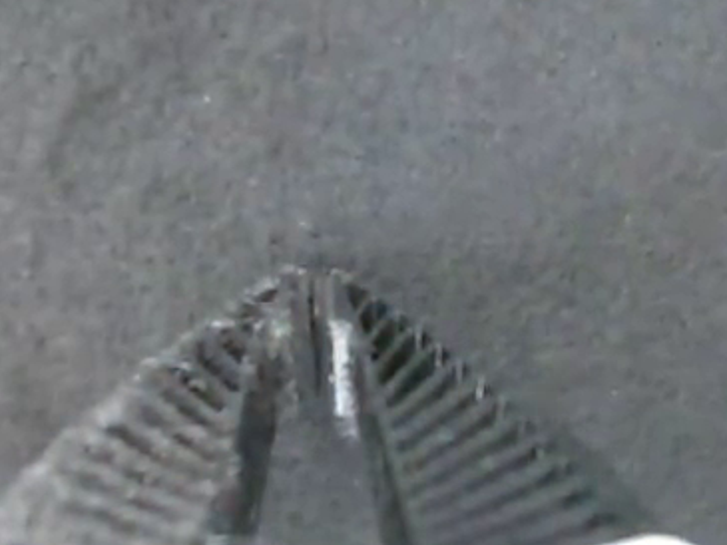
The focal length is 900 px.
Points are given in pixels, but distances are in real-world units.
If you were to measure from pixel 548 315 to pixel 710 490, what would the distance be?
3.7 centimetres

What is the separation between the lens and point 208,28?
118 mm

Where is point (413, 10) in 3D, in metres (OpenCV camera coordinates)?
(0.007, -0.035, 0.119)

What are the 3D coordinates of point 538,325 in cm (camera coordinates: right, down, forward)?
(2.5, 0.8, 13.1)

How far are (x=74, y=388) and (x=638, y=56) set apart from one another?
91mm

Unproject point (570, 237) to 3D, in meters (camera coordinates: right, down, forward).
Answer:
(0.029, -0.005, 0.128)

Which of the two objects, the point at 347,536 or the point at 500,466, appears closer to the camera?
the point at 500,466

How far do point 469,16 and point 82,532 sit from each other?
7.8cm

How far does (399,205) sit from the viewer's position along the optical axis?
0.126 meters

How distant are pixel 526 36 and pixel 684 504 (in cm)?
7.4

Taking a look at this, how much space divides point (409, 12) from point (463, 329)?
4.5cm

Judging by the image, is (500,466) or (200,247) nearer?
(500,466)

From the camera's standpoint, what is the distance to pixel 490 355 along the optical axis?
132 mm

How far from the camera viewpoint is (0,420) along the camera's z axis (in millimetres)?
130

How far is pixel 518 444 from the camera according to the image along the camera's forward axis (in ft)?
0.309

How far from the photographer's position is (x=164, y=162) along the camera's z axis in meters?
0.122

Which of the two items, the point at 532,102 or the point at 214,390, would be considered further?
the point at 532,102

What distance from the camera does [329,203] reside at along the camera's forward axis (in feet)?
0.410

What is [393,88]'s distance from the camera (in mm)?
121

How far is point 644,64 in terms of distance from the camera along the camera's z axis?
0.400ft
